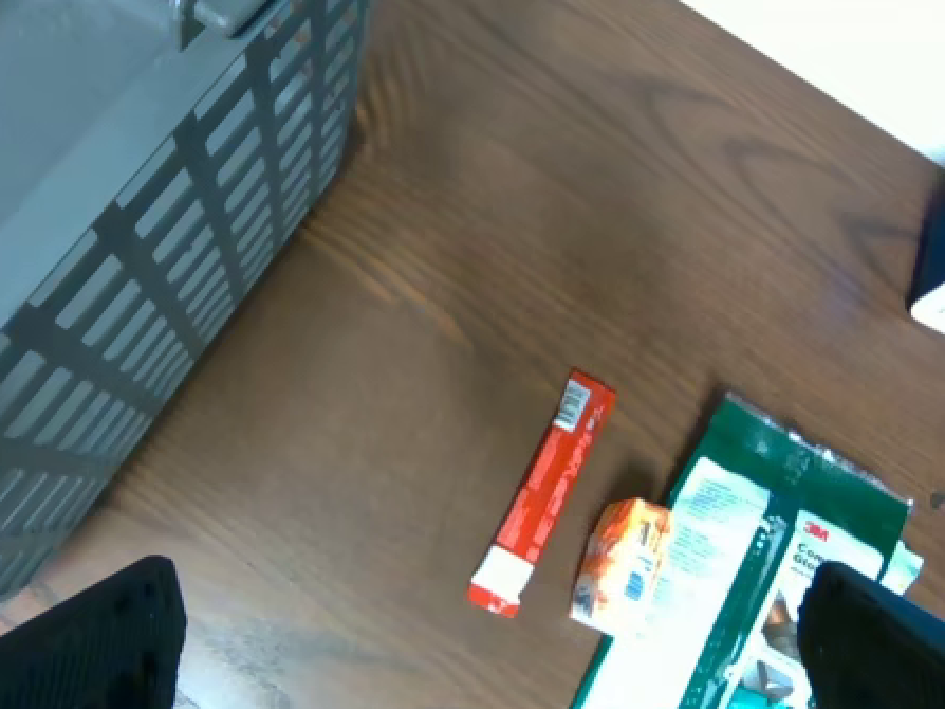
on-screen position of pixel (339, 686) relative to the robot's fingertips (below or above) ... below
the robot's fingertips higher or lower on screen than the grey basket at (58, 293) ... lower
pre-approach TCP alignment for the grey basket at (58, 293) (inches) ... 5.1 to the left, then 0.0 up
